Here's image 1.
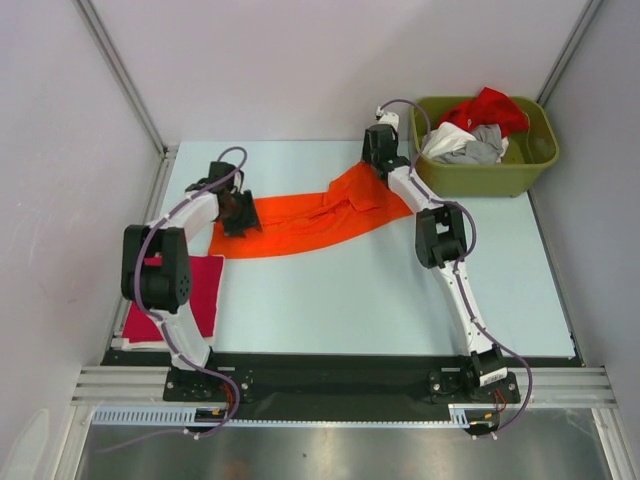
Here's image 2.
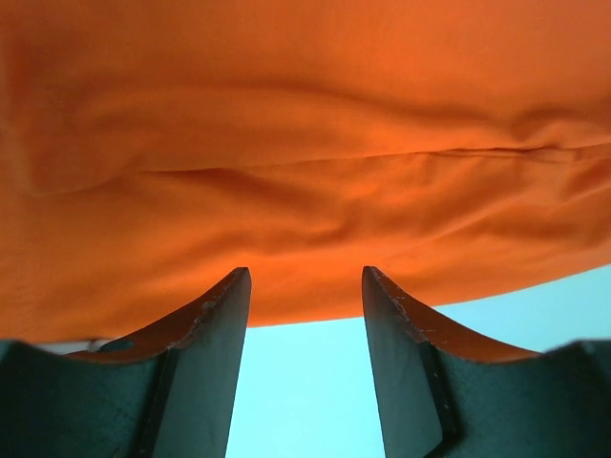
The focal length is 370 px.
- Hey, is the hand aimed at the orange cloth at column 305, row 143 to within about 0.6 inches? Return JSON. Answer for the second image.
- {"estimate": false}
